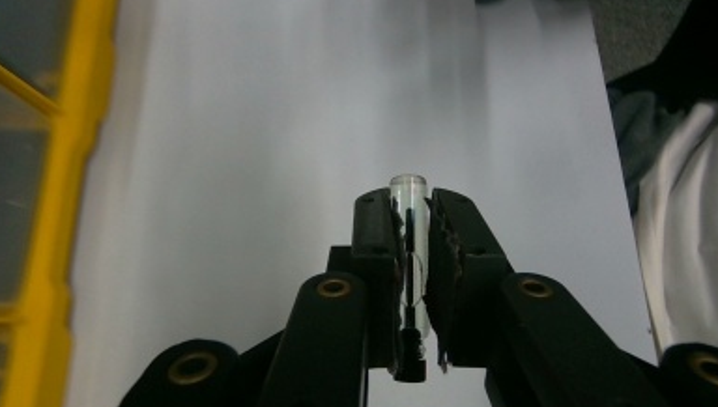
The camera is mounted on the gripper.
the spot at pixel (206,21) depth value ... 30cm
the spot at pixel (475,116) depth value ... 27cm
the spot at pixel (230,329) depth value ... 24cm
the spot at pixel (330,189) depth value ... 26cm
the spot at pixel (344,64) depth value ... 28cm
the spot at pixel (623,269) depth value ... 24cm
